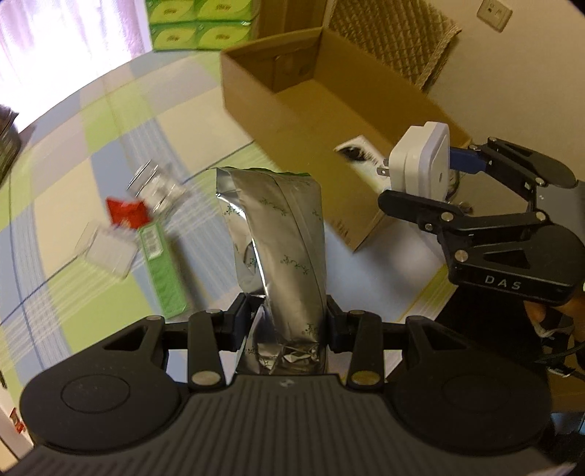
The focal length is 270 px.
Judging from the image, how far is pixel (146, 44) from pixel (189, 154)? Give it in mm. It comes to 1263 millimeters.
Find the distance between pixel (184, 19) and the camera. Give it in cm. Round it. 45 centimeters, roughly.
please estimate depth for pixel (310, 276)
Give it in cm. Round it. Roughly 12 centimeters from the viewpoint.
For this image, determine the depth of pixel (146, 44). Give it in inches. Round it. About 42 inches.
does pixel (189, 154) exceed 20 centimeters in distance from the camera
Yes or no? yes
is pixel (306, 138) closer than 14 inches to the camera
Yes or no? yes
